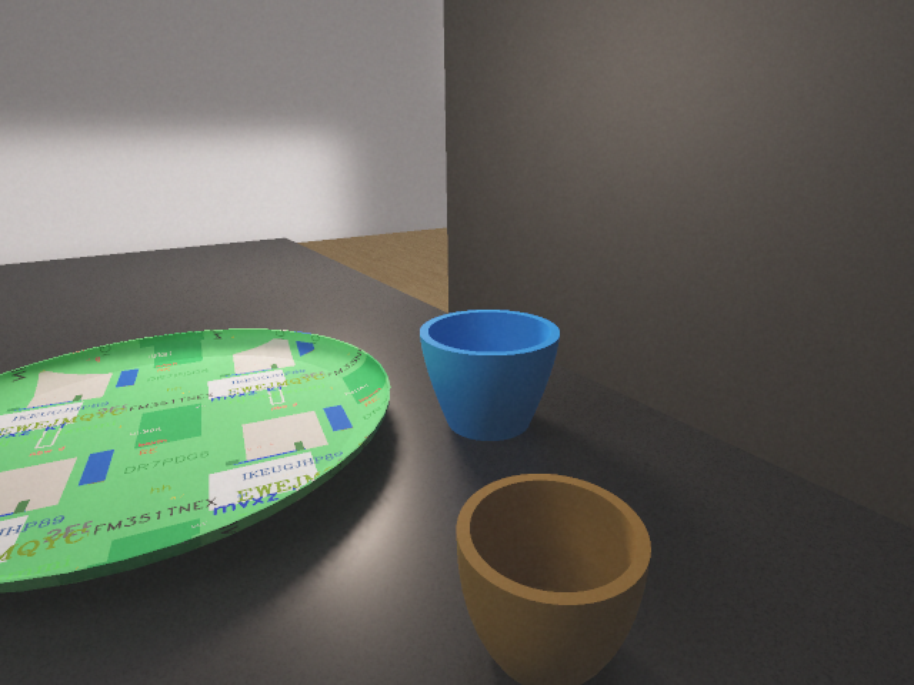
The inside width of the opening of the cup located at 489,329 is 67 mm.
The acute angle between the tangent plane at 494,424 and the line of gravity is 19°.
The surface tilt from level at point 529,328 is 83°.
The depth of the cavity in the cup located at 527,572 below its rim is 39 mm.
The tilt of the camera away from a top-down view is 70°.
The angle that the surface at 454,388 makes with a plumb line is 14°.
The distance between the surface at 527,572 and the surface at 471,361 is 103 mm.
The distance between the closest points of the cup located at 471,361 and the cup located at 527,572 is 82 mm.
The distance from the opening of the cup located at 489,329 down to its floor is 53 mm.
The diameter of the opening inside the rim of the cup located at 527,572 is 48 mm.
